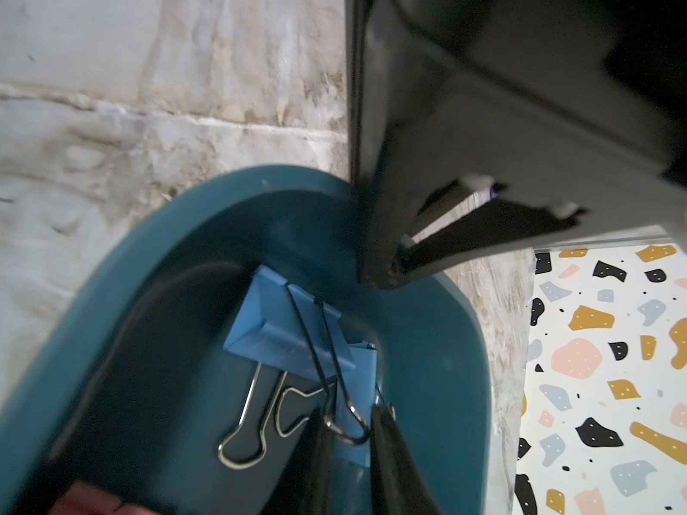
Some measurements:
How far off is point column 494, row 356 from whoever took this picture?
0.332 m from the camera.
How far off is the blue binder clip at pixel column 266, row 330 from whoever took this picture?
0.108 m from the camera.
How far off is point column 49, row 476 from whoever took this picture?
0.079 m from the camera.
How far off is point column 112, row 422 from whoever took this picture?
0.091 m from the camera.
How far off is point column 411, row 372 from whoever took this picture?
0.163 m from the camera.
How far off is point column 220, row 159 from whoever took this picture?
0.123 m from the camera.
